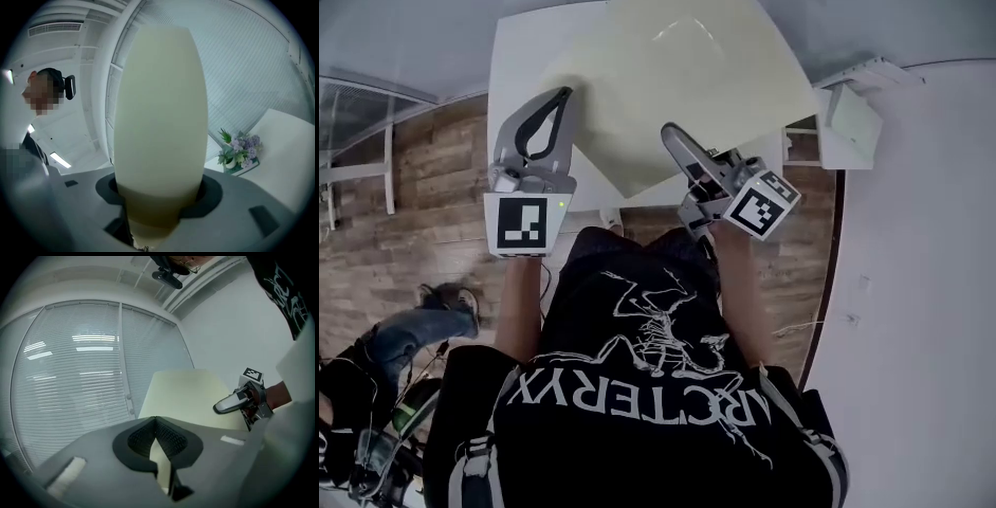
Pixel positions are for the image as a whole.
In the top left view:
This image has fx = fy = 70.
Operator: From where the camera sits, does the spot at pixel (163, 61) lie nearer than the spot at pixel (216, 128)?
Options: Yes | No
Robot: Yes
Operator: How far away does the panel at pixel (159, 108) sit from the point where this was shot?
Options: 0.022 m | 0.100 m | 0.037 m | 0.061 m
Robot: 0.061 m
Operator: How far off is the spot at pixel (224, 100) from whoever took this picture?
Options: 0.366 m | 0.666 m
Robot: 0.366 m
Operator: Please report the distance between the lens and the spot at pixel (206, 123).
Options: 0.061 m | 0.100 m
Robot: 0.061 m
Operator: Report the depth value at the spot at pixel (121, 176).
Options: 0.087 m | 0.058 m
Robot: 0.058 m
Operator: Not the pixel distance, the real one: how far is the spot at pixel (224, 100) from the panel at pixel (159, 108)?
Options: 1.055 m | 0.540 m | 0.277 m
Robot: 0.540 m
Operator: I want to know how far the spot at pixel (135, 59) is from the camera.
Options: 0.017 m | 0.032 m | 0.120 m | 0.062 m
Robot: 0.062 m
